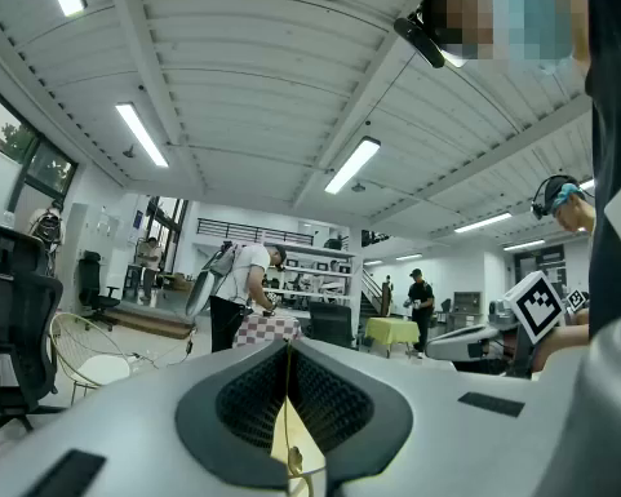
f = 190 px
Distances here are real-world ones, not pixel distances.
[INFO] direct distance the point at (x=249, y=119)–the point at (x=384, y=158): 193 cm
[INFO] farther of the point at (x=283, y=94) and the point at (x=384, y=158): the point at (x=384, y=158)
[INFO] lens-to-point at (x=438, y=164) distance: 260 cm
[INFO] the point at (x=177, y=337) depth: 261 cm
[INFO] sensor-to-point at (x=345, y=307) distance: 198 cm
